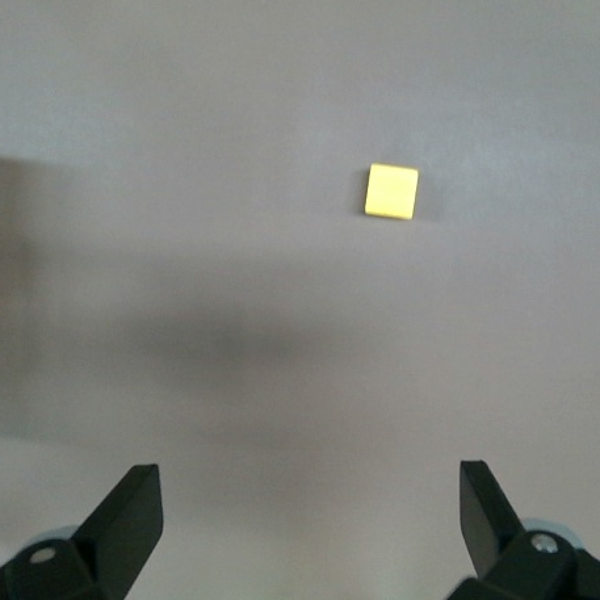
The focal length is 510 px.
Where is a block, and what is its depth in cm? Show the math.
Position in the image: (391, 191)
Opposite edges: (365, 188), (416, 194)
Size in pixels = sqrt((416 - 365)**2 + (194 - 188)**2) = 51 px
Actual size ~ 5.3 cm
Depth = focal length * actual size / size in pixels = 510 * 5.3 / 51 = 53.0 cm
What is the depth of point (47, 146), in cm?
58.4
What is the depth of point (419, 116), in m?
0.56
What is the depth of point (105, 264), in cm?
60.4
